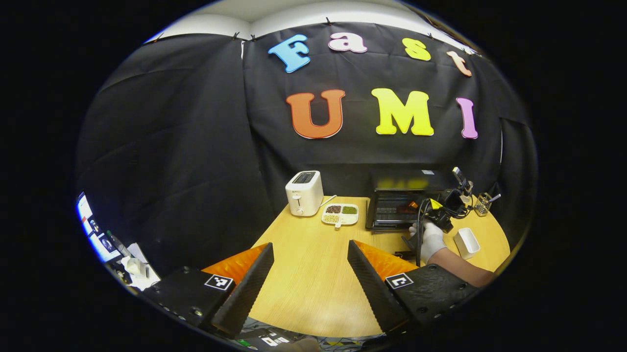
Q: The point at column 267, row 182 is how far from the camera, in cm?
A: 94.2
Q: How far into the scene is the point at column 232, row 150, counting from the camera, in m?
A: 0.709
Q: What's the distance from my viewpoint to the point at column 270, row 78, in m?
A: 0.676
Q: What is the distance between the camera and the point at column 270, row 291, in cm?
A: 31.2
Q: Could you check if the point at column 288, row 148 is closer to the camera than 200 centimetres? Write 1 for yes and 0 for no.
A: 1
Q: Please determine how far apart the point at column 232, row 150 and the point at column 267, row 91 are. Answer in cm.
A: 41.3
